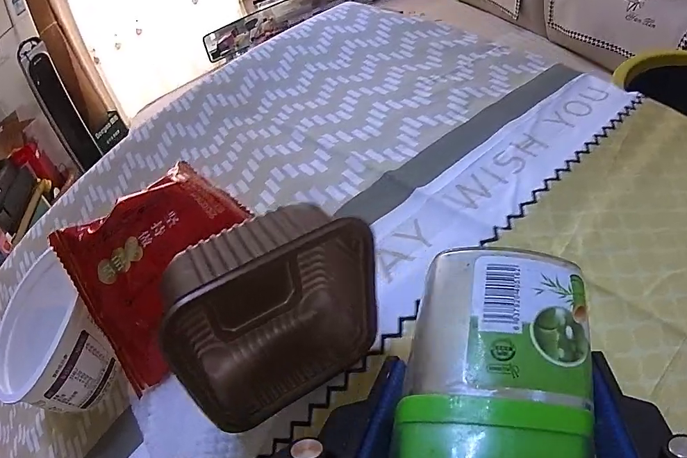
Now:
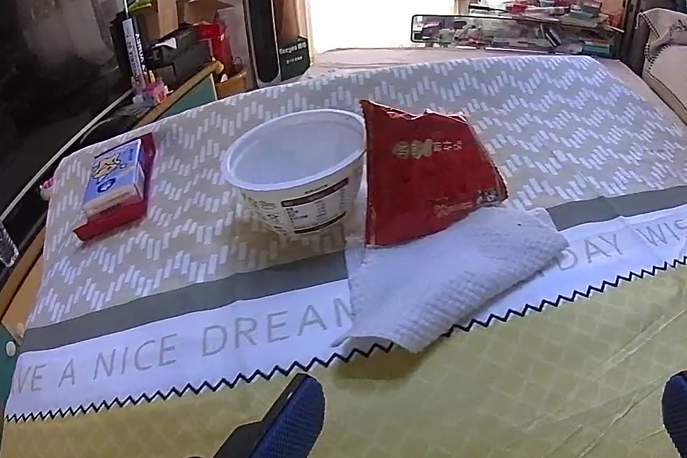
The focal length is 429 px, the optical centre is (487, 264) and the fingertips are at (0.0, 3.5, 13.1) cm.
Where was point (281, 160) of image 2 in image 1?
[44, 326]
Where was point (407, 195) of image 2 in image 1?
[142, 316]
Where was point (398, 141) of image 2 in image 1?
[98, 263]
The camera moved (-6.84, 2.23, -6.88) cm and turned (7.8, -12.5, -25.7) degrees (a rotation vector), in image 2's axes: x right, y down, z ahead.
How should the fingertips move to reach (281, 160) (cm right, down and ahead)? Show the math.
Match in image 1: (44, 326)
Lens distortion: too large to triangulate
Estimated depth: about 25.4 cm
Right of the camera: about -13.6 cm
Down from the camera: about -6.9 cm
Offset = (right, down, depth) - fingertips = (-13.6, -6.9, 25.4) - (0.0, 3.5, 13.1) = (-13.6, -10.4, 12.3) cm
Is that point where the fingertips would close? no
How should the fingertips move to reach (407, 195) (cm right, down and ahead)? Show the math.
Match in image 1: (142, 316)
Lens distortion: too large to triangulate
Estimated depth: about 23.2 cm
Right of the camera = (x - centre x) * depth / focal length = (407 - 487) * 23.2 / 429 = -4.3 cm
Down from the camera = (y - centre y) * depth / focal length = (195 - 264) * 23.2 / 429 = -3.7 cm
Offset = (right, down, depth) - fingertips = (-4.3, -3.7, 23.2) - (0.0, 3.5, 13.1) = (-4.3, -7.2, 10.1) cm
Is that point where the fingertips would close? no
